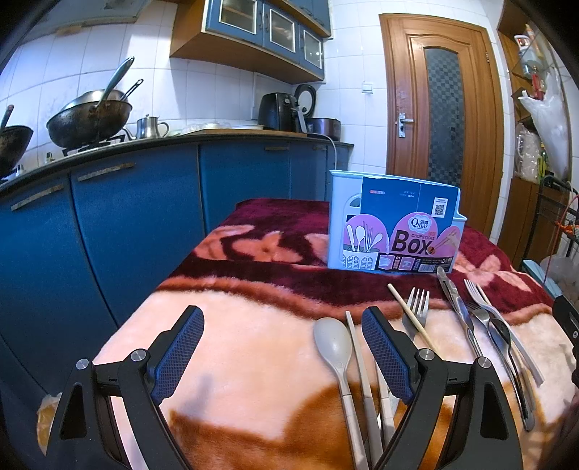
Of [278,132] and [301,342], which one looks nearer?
[301,342]

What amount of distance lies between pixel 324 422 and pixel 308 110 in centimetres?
176.9

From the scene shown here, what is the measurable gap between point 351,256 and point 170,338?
220 millimetres

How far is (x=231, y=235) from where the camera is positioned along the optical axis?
355mm

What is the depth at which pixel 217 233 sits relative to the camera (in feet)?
1.19

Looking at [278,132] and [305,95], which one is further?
[305,95]

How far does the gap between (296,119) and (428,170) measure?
3.008 feet

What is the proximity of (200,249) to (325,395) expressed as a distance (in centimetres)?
28.0

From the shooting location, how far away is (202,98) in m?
0.97

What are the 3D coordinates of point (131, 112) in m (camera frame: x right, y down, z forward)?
(-0.695, -0.613, 0.698)

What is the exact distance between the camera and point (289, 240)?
340mm

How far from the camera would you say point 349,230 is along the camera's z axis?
24.5 centimetres

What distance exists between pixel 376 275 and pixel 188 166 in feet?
1.86

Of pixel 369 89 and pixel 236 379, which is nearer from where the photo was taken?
pixel 236 379

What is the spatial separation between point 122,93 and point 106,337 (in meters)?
0.73

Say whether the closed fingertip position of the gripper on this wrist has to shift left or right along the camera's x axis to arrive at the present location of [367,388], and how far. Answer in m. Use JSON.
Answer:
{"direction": "right", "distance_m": 0.054}

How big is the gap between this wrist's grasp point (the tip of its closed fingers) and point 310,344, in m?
0.05

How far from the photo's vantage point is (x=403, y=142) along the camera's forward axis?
1226 millimetres

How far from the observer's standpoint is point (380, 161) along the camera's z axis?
1395 millimetres

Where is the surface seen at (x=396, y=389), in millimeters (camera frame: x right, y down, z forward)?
(42, 54, 64)

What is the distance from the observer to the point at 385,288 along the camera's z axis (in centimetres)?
21.9

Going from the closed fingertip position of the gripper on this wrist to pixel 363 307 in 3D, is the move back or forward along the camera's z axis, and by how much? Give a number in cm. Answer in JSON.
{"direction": "forward", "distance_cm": 6.3}

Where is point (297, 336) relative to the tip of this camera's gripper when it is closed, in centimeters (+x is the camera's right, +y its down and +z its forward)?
(1.1, 3.6, 3.8)

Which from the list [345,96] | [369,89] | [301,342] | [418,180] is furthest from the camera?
[345,96]

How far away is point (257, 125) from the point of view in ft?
3.46

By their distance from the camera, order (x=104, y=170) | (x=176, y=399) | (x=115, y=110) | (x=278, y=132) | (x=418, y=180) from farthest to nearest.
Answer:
1. (x=278, y=132)
2. (x=115, y=110)
3. (x=104, y=170)
4. (x=418, y=180)
5. (x=176, y=399)

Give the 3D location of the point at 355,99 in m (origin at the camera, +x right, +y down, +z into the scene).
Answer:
(0.514, -1.070, 1.305)
